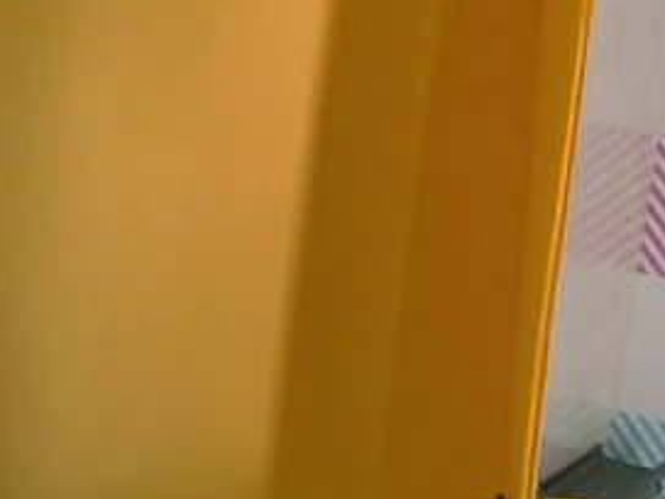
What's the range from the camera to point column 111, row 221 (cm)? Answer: 11cm
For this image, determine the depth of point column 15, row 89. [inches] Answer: 4in
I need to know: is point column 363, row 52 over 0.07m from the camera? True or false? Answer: true
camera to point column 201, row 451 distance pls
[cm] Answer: 12cm
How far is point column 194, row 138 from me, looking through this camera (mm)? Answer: 112mm
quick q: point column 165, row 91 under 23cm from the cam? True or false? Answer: true
